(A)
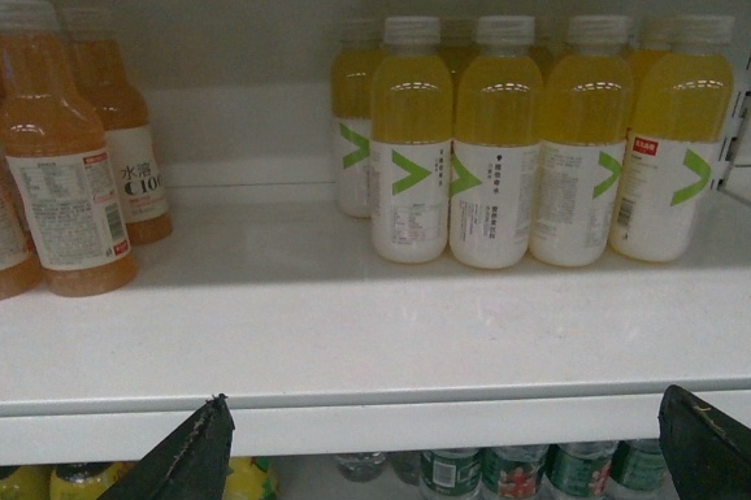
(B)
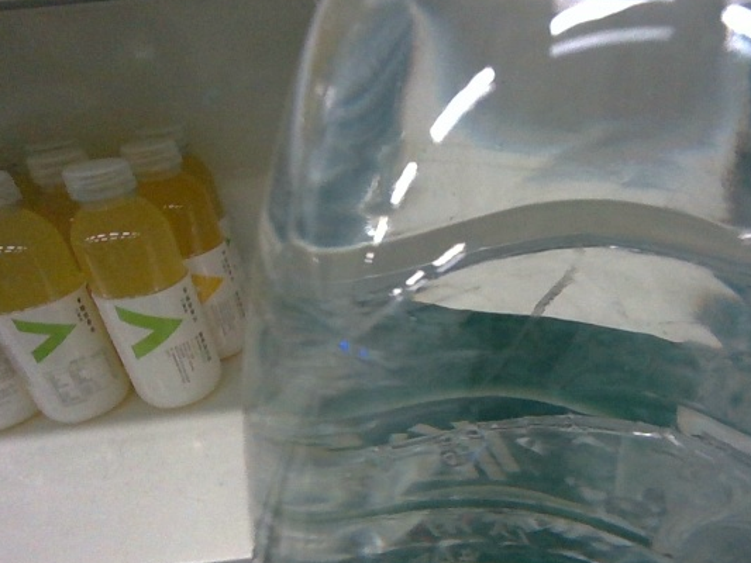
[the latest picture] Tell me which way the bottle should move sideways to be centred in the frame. Right
